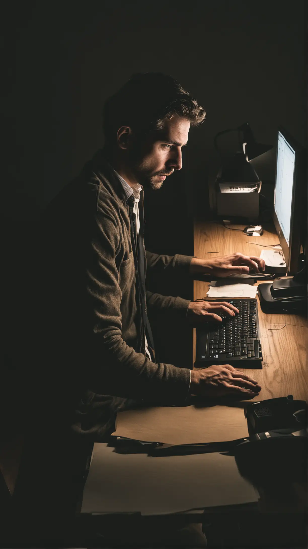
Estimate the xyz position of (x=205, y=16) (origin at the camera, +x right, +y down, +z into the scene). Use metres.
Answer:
(0.28, -1.39, 2.47)

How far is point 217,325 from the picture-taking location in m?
1.49

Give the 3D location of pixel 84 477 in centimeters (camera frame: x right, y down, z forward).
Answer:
(-15, 44, 99)

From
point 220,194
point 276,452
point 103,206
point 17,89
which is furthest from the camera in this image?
point 17,89

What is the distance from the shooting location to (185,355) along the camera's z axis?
2012 millimetres

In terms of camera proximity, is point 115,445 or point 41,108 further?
point 41,108

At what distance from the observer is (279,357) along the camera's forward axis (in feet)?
4.34

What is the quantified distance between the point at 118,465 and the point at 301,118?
220cm

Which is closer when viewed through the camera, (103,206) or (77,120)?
(103,206)

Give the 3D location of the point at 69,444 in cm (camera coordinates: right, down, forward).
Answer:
(-24, 47, 128)

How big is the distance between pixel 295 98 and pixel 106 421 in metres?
2.07

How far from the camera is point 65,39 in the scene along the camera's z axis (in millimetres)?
2686

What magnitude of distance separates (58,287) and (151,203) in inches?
58.8

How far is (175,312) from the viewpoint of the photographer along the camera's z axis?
1.62 metres

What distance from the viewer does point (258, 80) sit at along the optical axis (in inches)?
100

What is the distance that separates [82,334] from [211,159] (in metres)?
1.86

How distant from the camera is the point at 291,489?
3.00 ft

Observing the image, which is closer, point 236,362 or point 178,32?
point 236,362

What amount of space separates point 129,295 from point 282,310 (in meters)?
0.52

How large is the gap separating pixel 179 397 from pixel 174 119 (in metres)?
0.81

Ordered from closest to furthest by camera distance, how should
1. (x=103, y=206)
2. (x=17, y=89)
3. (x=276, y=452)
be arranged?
1. (x=276, y=452)
2. (x=103, y=206)
3. (x=17, y=89)

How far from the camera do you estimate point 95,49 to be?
267cm

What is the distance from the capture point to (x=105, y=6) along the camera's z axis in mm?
2598
